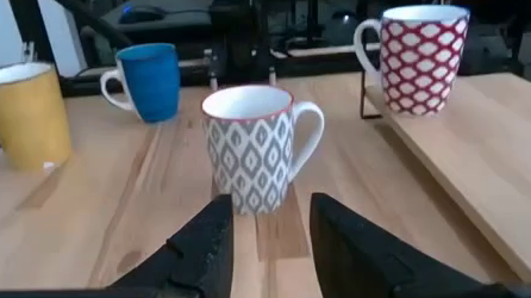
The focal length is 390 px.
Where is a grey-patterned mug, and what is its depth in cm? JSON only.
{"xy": [248, 150], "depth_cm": 32.6}
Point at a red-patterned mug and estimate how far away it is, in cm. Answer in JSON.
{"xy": [423, 30], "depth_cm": 37.5}
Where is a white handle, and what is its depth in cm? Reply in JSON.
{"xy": [304, 106], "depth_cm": 35.6}
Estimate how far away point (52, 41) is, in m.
0.698
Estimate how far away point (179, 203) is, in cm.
39.8
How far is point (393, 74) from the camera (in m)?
0.416
